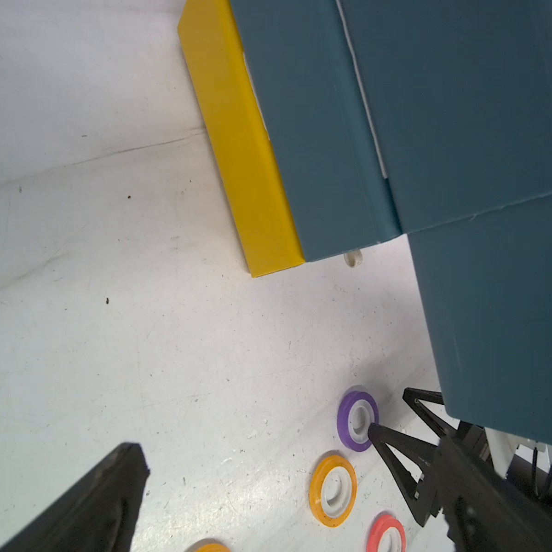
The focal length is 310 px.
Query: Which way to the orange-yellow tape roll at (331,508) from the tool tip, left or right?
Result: The lateral correction needed for the orange-yellow tape roll at (331,508) is to the right.
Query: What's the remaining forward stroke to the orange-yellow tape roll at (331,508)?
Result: The axial distance from the jaws to the orange-yellow tape roll at (331,508) is 10.7 cm.
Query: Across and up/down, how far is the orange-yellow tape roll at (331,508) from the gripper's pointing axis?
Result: The in-plane displacement from the gripper axis to the orange-yellow tape roll at (331,508) amounts to 5.3 cm right and 23.2 cm down.
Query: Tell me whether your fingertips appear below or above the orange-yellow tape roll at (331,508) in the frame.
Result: The fingertips appear above the orange-yellow tape roll at (331,508) in the frame.
